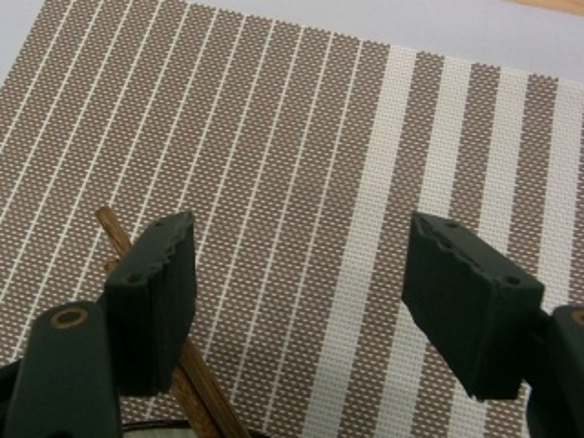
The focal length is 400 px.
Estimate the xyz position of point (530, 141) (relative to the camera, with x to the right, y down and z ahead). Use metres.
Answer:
(0.093, -0.030, 0.160)

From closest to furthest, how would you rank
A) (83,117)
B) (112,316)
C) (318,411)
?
(112,316), (318,411), (83,117)

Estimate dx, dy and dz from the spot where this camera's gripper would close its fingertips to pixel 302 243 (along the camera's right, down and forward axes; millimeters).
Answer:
(2, 3, 32)

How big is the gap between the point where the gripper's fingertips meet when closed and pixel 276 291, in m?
0.034

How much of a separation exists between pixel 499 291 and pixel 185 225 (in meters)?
0.064

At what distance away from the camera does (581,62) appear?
0.561 feet

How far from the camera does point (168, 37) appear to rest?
0.540 ft

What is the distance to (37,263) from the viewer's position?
138 mm

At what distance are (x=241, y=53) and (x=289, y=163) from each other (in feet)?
0.174

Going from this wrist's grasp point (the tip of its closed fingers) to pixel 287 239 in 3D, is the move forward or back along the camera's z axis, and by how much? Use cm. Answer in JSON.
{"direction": "forward", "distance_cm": 3.2}

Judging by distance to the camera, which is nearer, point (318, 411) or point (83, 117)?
point (318, 411)

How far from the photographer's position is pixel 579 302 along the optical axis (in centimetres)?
14.6

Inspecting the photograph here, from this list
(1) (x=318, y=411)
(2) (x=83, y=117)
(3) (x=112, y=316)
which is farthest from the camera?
(2) (x=83, y=117)

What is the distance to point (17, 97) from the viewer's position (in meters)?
0.154

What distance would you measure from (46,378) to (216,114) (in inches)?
4.83

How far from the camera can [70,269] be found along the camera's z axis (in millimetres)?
138

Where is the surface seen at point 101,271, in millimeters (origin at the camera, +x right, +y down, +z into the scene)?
(-69, 19, 138)

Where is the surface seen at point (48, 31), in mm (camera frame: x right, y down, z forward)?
(-105, -81, 163)

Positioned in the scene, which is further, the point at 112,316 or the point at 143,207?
the point at 143,207

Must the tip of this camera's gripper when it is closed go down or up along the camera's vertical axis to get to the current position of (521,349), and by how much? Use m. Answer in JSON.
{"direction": "down", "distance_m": 0.017}

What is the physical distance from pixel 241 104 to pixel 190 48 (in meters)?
0.035

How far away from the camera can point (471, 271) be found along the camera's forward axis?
76 mm

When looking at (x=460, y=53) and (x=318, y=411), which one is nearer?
(x=318, y=411)

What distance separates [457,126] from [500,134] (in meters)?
0.017

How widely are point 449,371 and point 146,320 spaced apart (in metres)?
0.110

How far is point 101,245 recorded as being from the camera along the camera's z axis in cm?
14.0

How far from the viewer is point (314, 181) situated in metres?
0.151
